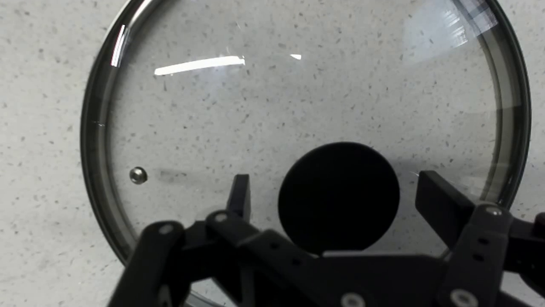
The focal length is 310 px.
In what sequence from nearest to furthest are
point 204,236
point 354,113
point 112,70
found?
point 204,236
point 112,70
point 354,113

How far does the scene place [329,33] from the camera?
187mm

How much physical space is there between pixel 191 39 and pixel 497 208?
170 millimetres

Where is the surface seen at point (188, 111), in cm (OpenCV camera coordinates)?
(-5.4, -2.4, 19.2)

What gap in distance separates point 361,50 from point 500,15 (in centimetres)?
8.7

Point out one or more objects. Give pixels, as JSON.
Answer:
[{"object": "glass lid", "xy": [298, 107]}]

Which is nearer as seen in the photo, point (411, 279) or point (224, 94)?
point (411, 279)

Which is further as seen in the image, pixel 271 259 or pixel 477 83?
pixel 477 83

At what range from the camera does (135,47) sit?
179mm

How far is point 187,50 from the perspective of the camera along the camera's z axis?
0.183 metres

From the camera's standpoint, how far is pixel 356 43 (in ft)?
0.624

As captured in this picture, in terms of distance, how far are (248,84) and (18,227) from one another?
0.583ft

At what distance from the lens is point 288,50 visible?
188mm

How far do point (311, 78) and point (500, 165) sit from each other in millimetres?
149

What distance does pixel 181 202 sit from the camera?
20.8 centimetres

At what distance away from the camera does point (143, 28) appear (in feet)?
0.581

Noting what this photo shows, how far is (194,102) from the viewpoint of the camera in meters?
0.191

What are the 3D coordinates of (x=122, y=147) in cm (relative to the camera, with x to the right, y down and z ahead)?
(-9.6, -0.1, 19.5)
